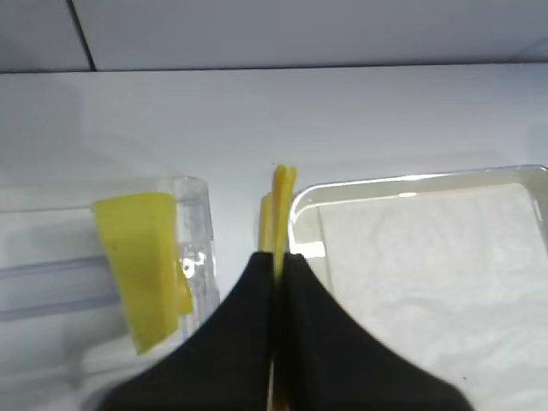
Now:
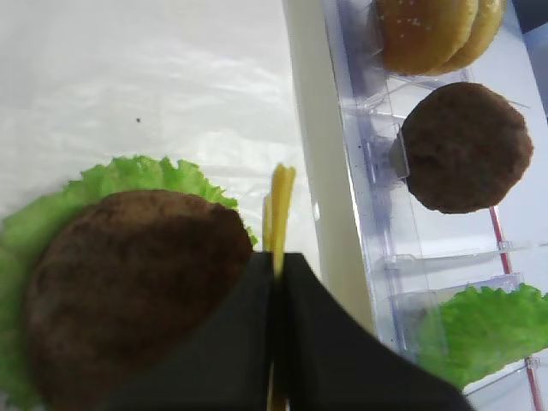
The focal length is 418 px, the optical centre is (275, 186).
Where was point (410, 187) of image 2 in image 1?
out of view
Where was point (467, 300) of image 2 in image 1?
out of view
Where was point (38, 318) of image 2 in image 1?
out of view
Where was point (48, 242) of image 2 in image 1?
out of view
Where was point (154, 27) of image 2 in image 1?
[454, 300]
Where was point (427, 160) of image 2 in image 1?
out of view
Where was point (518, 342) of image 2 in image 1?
out of view
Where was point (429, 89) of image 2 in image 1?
out of view
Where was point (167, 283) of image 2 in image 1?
out of view
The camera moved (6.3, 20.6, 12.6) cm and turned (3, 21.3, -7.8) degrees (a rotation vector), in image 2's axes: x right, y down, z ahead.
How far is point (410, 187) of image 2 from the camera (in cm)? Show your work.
Same point in image 1: out of view, so can't triangulate
Depth ≈ 30.4 cm
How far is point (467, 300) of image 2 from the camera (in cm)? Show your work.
Same point in image 1: out of view, so can't triangulate
Depth ≈ 25.5 cm
